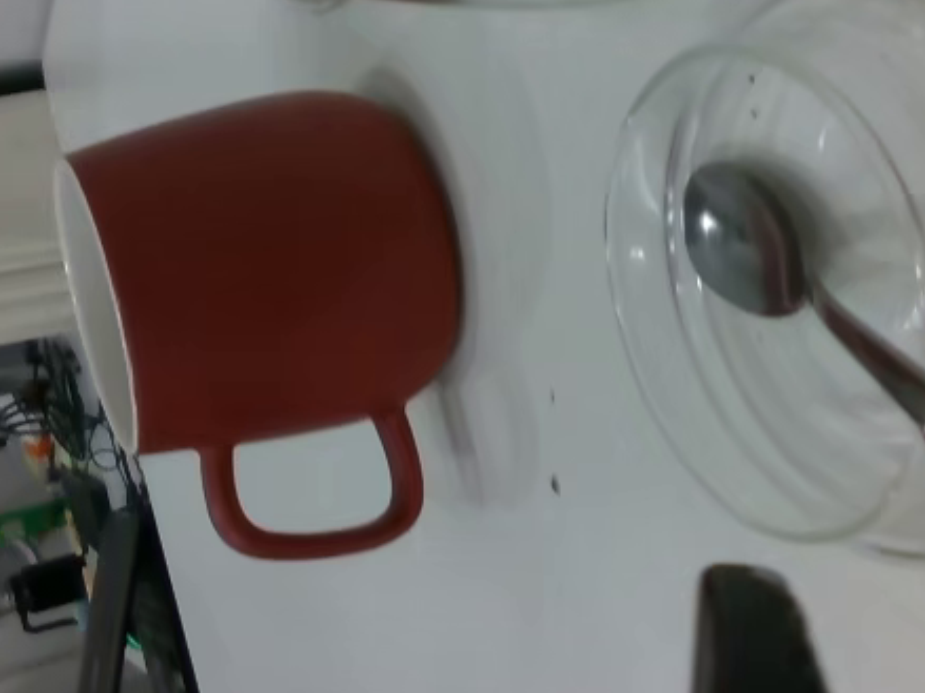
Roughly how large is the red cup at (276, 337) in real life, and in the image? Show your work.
Actual size ≈ 12.1 cm
Opposite edges: (232, 105), (319, 556)
Size in pixels = √((319 − 232)² + (556 − 105)²) = 459 px
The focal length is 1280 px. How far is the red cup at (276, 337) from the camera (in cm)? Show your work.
Distance = focal length × actual size ÷ size in pixels = 1280 × 12.1 ÷ 459 = 33.7 cm
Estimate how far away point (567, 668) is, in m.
0.337
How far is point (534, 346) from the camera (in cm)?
31.3
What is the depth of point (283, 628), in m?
0.634
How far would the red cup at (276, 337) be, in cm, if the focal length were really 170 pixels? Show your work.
Distance = focal length × actual size ÷ size in pixels = 170 × 12.1 ÷ 459 = 4.5 cm
